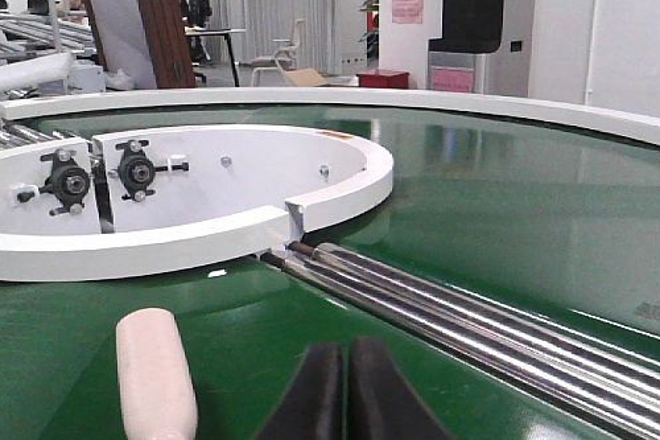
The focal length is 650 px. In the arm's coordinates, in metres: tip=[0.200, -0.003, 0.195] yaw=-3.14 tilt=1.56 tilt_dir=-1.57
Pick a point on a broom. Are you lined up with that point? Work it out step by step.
Broom: pixel (156, 391)
Spot straight below the gripper: (340, 388)
Offset right in the image: about -0.100 m
Offset up in the image: about 0.197 m
Image right, in the arm's axes = (cos(yaw), sin(yaw)) = (cos(-3.14), sin(-3.14)) = (-1.000, -0.002)
Image up, in the arm's axes = (-sin(yaw), cos(yaw)) = (0.002, -1.000)
Move = offset right * image right + offset up * image up = -0.100 * (-1.000, -0.002) + 0.197 * (0.002, -1.000) = (0.100, -0.197) m
New position = tip + move = (0.200, -0.003) + (0.100, -0.197) = (0.300, -0.200) m
Length of the move = sqrt(0.100^2 + (-0.197)^2) = 0.221 m
Lined up (within 0.02 m)? 0.221 >= 0.02, so no
